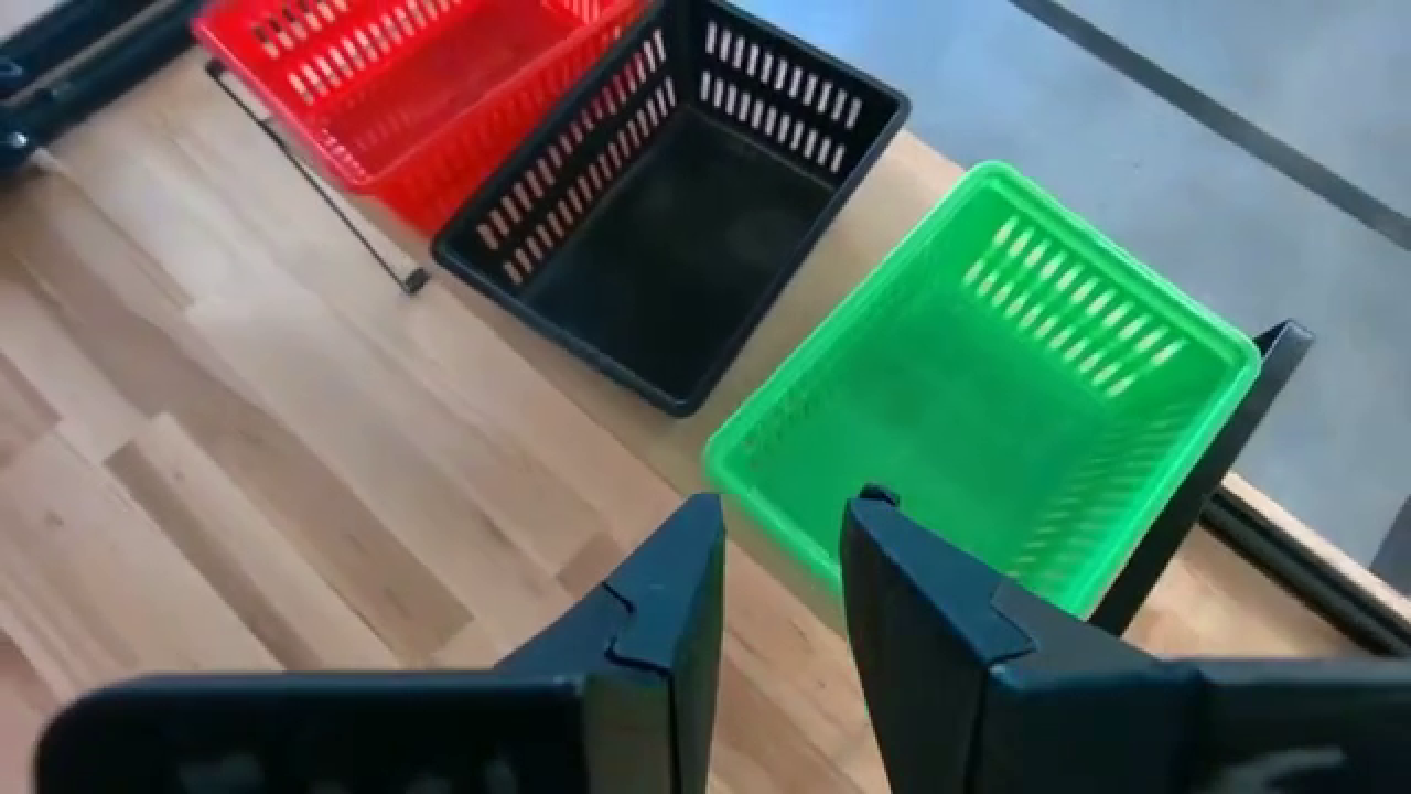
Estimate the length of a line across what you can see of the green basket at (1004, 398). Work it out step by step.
Physical size ≈ 12.0 cm
Opposite edges: (854, 289), (1128, 555)
Apparent size = √((1128 − 854)² + (555 − 289)²) = 382 px
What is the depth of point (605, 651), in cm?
6.0
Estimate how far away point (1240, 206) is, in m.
1.588
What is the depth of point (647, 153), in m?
0.324
